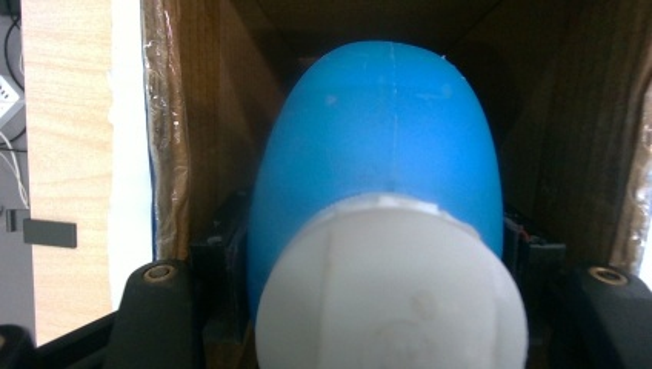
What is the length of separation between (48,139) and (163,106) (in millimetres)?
279

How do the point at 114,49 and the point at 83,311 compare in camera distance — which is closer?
the point at 114,49

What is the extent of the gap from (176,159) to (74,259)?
28.4cm

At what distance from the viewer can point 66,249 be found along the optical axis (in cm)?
27.4

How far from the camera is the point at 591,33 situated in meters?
0.08

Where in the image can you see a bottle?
(377, 154)

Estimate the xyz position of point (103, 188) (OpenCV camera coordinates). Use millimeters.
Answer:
(-177, 3, 264)

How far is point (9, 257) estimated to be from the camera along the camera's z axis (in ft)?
1.44

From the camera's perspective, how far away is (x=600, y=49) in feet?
0.24

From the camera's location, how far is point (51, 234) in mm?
273

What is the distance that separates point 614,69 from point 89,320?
362mm

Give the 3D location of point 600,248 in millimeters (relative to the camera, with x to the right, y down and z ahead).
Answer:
(51, 12, 62)

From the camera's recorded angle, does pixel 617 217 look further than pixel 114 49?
No

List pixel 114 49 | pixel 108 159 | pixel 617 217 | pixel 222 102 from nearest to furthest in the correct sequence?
pixel 617 217, pixel 222 102, pixel 114 49, pixel 108 159

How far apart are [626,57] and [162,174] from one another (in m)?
0.09

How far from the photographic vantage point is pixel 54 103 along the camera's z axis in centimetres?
25.9

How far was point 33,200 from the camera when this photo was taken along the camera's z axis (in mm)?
271

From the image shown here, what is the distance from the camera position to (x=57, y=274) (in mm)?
278
